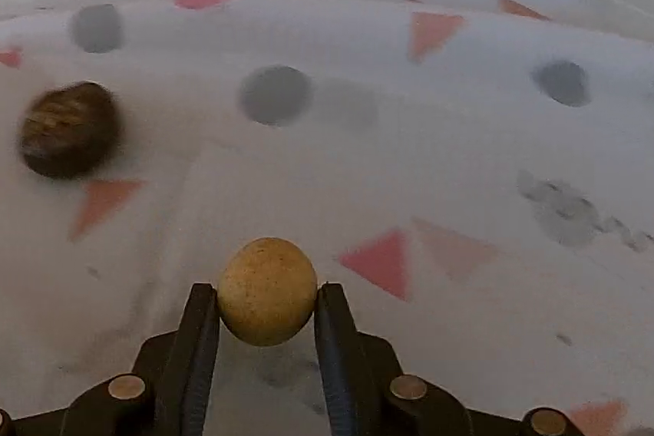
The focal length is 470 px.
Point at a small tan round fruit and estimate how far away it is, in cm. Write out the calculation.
Position in the image: (269, 285)
Opposite edges: (232, 332), (301, 251)
Apparent size = √((301 - 232)² + (332 - 251)²) = 106 px
Physical size ≈ 2.6 cm
Depth = focal length × physical size / apparent size = 470 × 2.6 / 106 = 11.5 cm
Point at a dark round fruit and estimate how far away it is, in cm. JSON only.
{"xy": [73, 129], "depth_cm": 16.7}
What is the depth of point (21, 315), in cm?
13.8
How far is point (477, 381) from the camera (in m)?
0.121
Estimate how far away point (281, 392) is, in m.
0.124
